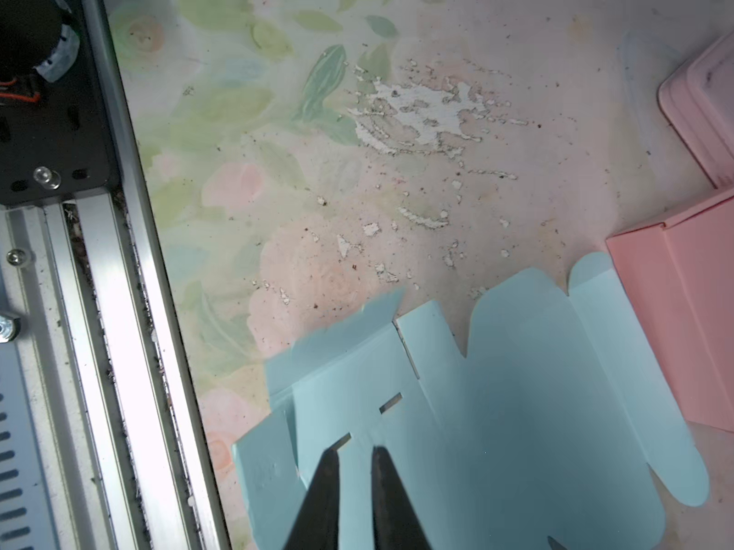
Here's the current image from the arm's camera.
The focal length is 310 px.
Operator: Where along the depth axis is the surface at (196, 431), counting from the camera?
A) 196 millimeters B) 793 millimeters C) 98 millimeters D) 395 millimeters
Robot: A) 196 millimeters
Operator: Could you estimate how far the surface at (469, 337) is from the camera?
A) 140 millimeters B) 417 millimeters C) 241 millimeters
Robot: C) 241 millimeters
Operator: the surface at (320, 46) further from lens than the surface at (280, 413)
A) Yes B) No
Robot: A) Yes
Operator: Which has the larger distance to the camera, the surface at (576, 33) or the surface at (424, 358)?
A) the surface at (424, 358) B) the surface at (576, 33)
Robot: B) the surface at (576, 33)
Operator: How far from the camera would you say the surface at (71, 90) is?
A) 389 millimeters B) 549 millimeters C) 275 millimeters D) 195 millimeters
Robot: D) 195 millimeters
